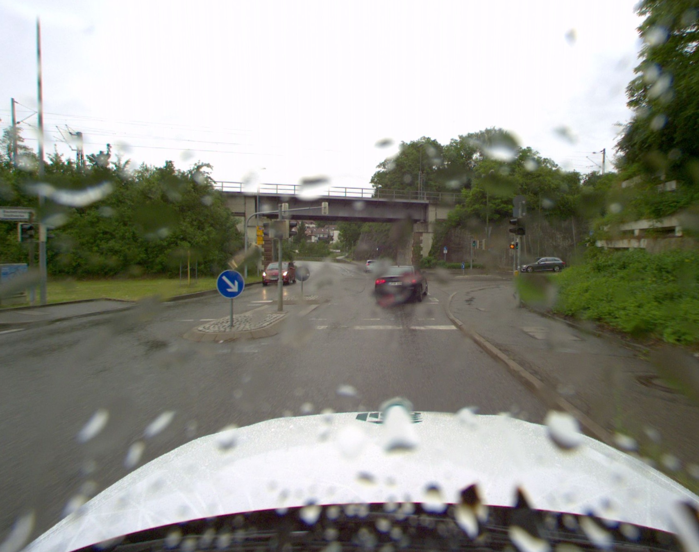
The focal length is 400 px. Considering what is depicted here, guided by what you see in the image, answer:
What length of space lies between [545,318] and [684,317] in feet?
12.6

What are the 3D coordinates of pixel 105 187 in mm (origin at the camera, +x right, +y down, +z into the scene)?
(-20887, -7588, 36080)

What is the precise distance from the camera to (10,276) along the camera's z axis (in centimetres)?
1439

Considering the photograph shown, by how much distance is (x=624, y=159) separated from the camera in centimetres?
1140

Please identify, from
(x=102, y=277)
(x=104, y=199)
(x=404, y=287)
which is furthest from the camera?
(x=104, y=199)

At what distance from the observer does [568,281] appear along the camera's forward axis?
12016 mm

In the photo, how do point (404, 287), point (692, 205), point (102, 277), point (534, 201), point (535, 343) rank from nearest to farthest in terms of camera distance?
point (535, 343) → point (692, 205) → point (404, 287) → point (102, 277) → point (534, 201)

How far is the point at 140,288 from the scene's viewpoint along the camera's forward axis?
24.0m

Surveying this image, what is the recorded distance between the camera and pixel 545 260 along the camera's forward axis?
3755 centimetres

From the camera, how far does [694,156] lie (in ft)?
36.6

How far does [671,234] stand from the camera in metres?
9.70

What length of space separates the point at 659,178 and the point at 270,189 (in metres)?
38.4

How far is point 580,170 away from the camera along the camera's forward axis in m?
41.4

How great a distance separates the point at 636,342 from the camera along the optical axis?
6331 mm

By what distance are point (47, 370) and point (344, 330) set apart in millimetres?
5089

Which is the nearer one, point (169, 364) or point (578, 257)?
point (169, 364)

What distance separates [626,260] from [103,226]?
3240 centimetres

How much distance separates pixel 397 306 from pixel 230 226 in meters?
25.2

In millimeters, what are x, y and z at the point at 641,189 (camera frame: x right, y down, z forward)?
(8278, -2406, 10454)

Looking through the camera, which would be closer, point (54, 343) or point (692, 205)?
point (54, 343)

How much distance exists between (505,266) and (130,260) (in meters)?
34.8

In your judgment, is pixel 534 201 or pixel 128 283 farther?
pixel 534 201

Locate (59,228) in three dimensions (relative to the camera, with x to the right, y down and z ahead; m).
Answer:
(-20.25, -3.39, 29.81)
